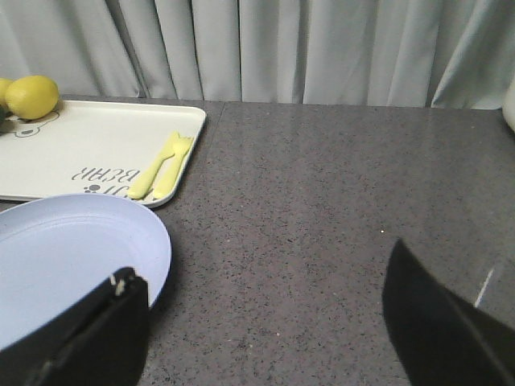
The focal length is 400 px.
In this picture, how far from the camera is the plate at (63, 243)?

approx. 0.427 m

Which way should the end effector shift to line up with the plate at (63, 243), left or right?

left

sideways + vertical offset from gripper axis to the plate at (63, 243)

left by 0.210 m / down by 0.138 m

